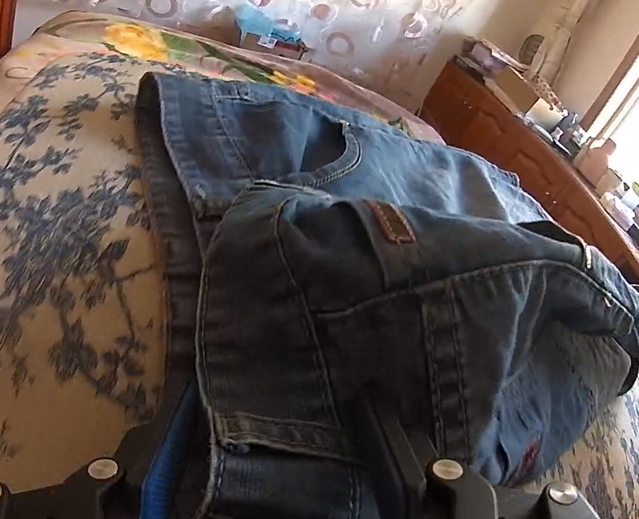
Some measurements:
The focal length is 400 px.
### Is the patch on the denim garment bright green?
No, it's brown

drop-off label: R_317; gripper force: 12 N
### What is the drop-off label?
The drop-off label is R_317.

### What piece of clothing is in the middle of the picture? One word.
Jeans

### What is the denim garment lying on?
A floral bedspread

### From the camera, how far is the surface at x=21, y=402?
roughly 10.8 centimetres

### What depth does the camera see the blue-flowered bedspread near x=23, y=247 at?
roughly 15.0 centimetres

